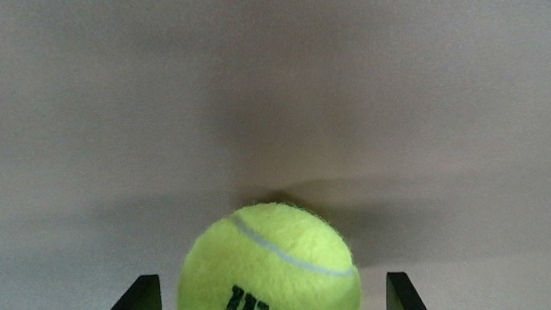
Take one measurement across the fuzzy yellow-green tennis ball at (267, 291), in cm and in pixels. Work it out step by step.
Physical size ≈ 6.4 cm
Edges: (178, 291), (361, 291)
Apparent size = 361 − 178 = 183 px
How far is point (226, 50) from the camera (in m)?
0.14
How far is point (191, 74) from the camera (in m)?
0.14
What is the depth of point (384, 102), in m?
0.14
